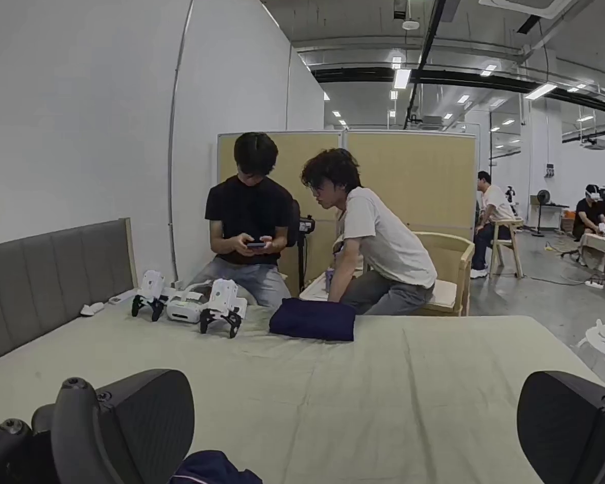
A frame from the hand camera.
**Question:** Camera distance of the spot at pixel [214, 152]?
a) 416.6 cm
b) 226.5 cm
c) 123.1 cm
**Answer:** b

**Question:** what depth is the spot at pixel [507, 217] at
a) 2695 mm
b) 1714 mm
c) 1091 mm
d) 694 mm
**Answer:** a

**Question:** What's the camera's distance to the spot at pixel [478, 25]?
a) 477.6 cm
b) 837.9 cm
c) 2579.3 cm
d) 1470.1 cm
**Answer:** a

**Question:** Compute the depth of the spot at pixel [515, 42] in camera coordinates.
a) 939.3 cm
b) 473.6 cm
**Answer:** b

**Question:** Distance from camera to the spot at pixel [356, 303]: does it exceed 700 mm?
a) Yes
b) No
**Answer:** a

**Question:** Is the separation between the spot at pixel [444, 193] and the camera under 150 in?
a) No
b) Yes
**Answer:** b

